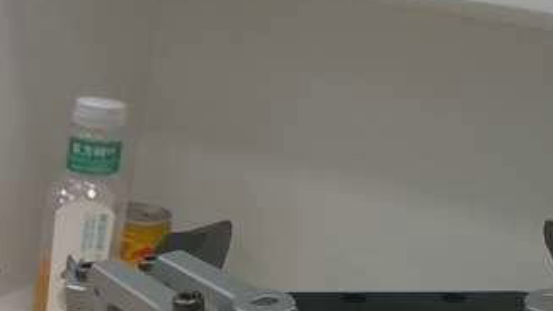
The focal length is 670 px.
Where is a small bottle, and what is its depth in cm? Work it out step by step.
Location: (82, 223)
Edge pixels: (45, 221), (118, 231)
Apparent size = sqrt((118 - 45)^2 + (231 - 221)^2) = 74 px
Actual size ≈ 5.6 cm
Depth = focal length * actual size / apparent size = 670 * 5.6 / 74 = 50.7 cm
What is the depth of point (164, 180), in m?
0.756
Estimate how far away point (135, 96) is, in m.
0.739
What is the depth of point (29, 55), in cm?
58.0
